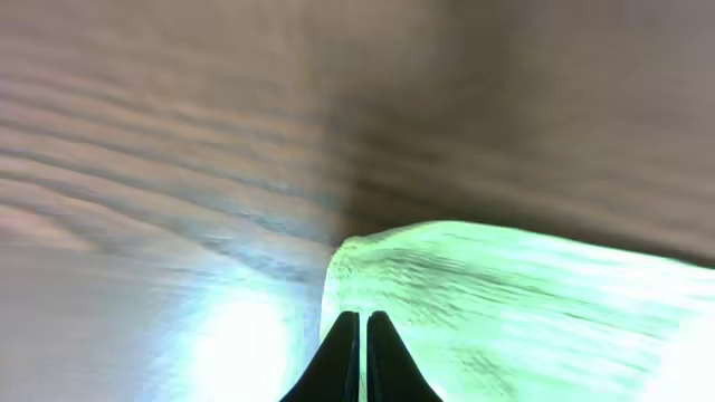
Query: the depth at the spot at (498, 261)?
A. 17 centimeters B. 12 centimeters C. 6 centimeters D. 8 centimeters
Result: A
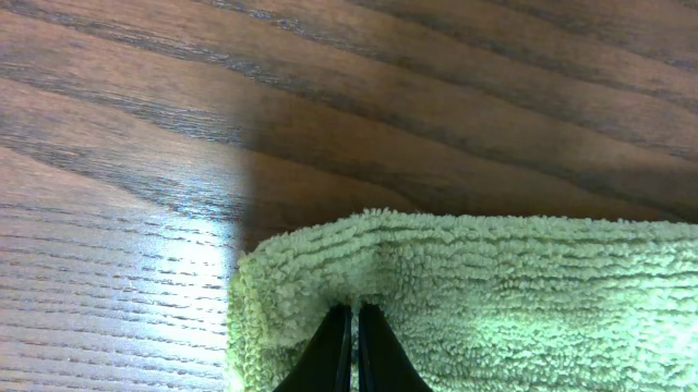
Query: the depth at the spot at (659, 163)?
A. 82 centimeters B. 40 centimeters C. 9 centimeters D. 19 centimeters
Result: C
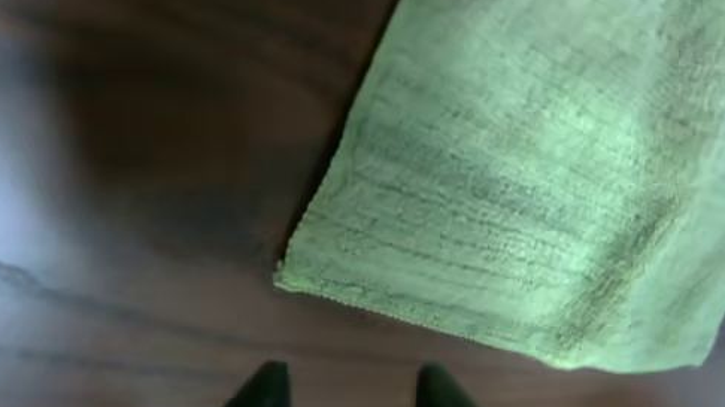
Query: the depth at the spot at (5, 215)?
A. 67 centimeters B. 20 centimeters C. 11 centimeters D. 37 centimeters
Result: C
